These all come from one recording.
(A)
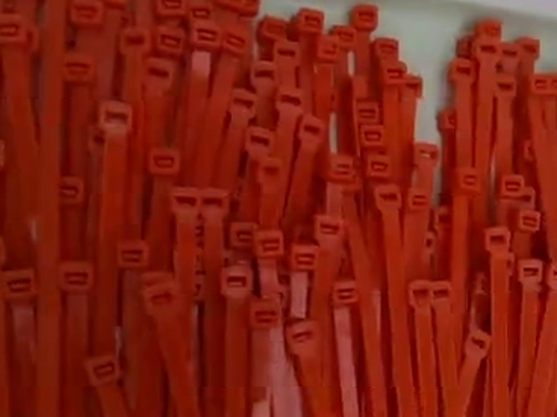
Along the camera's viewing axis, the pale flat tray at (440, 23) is 0.226m out.
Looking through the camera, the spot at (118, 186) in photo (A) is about 0.171m away.
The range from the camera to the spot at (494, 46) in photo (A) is 0.220m.
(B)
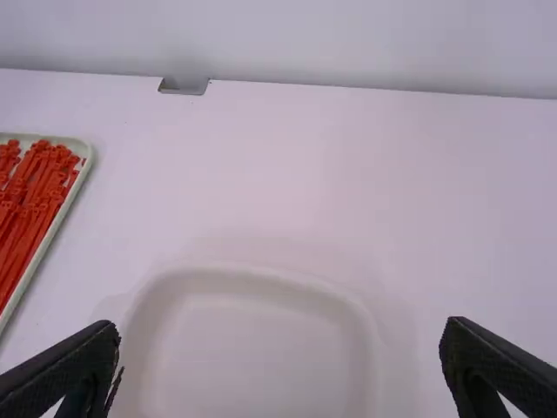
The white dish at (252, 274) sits 0.274m from the camera.
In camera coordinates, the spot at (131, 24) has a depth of 0.428m.
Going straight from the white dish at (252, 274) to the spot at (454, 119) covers 0.302m.
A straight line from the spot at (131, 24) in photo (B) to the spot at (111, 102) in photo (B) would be 0.100m long.
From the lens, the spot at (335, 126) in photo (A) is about 0.207m away.
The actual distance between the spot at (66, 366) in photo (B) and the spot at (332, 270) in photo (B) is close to 0.253m.
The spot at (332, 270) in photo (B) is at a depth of 0.307m.
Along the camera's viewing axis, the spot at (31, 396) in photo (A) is 0.162m out.
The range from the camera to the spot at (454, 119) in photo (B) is 0.395m.
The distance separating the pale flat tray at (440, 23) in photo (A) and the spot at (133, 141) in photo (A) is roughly 0.125m.
